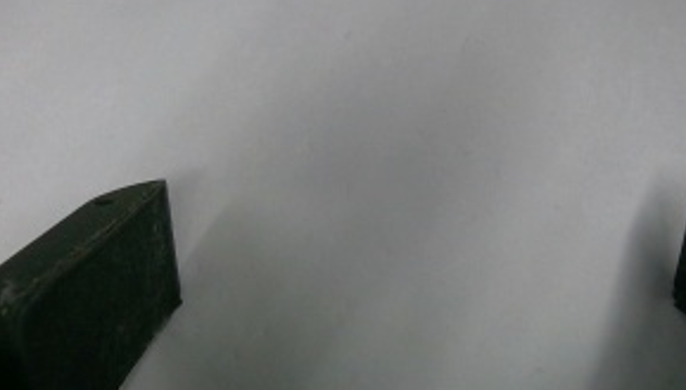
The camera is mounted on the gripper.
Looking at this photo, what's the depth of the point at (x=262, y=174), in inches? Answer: Around 4.2 in.
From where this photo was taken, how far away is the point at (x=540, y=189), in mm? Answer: Around 103 mm.
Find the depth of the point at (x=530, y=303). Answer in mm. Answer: Around 95 mm.
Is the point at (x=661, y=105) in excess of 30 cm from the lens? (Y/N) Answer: N.
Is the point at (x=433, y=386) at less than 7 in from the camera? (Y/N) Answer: Y.
